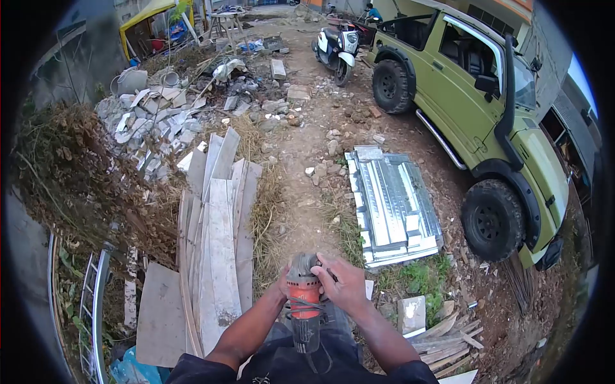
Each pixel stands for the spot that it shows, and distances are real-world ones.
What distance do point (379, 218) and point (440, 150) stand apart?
143.6cm

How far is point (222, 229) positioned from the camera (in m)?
1.300

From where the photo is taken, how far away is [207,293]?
1.049 meters

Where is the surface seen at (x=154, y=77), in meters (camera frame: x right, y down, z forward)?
(-2.743, -2.140, 2.256)

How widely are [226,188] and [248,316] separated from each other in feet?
3.953

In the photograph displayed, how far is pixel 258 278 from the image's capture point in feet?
4.403

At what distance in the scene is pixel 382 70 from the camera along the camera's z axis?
2.033 metres

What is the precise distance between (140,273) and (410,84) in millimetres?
3027

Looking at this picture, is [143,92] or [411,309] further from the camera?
[143,92]

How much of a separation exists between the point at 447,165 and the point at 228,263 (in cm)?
235.9

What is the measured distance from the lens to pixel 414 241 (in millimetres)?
1311

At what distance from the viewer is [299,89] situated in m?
2.541

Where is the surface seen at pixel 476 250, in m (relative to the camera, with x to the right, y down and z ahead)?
(1.620, 0.521, 1.297)

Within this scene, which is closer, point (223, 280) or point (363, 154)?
point (223, 280)

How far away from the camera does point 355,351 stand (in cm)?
48.7

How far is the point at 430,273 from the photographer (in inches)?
51.02

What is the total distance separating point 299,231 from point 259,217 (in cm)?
34.2

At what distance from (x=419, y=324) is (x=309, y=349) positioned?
44.68 inches

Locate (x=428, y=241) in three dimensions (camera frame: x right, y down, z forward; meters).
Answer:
(0.968, 0.361, 1.314)

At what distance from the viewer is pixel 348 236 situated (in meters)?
1.470

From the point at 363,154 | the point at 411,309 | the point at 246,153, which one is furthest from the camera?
the point at 246,153

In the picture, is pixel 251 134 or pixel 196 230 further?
pixel 251 134

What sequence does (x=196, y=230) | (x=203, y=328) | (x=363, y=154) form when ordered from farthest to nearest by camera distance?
(x=363, y=154) > (x=196, y=230) > (x=203, y=328)
